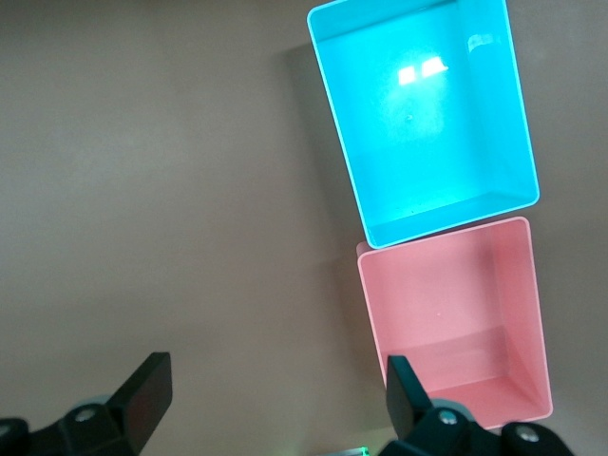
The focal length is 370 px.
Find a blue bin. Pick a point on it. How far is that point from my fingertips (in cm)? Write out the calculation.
Where the fingertips would meet: pixel (282, 363), depth ≈ 16.4 cm
Blue bin: pixel (421, 78), depth ≈ 55.8 cm
Forward = object depth - fingertip depth = 55.8 - 16.4 = 39.4 cm
Right of the fingertips ≈ 18.6 cm
Down from the fingertips ≈ -29.1 cm
Distance = sqrt(forward^2 + right^2 + down^2) = sqrt(39.4^2 + 18.6^2 + (-29.1)^2) = 52.4 cm
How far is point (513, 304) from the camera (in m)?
0.582
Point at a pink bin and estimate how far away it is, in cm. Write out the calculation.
Pixel: (452, 296)
Opposite edges: (376, 344), (539, 316)
Apparent size = sqrt((539 - 376)^2 + (344 - 316)^2) = 165 px
True size ≈ 25.2 cm
Depth = focal length * true size / apparent size = 370 * 25.2 / 165 = 56.5 cm
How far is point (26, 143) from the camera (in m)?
0.581
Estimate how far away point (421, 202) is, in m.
0.594
